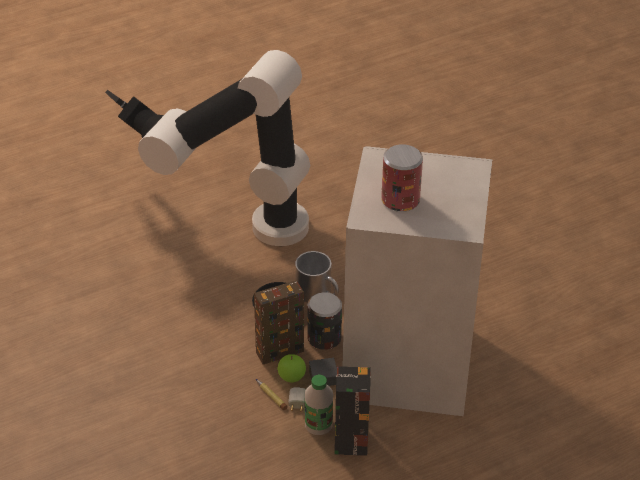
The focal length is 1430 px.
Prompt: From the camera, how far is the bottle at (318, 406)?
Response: In this image, the depth of the bottle at (318, 406) is roughly 9.4 feet.

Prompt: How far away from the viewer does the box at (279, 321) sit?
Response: The photo places the box at (279, 321) at a depth of 9.8 feet.

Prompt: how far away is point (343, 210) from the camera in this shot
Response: The camera sees point (343, 210) at a depth of 11.3 feet.

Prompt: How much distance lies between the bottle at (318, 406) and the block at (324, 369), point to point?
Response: As the crow flies, the bottle at (318, 406) to the block at (324, 369) is 0.6 feet.

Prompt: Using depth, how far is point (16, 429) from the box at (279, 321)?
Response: Measured point to point, point (16, 429) and the box at (279, 321) are 1.9 feet apart.

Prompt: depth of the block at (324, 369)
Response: From the viewpoint of this photo, the block at (324, 369) is 9.9 feet away.

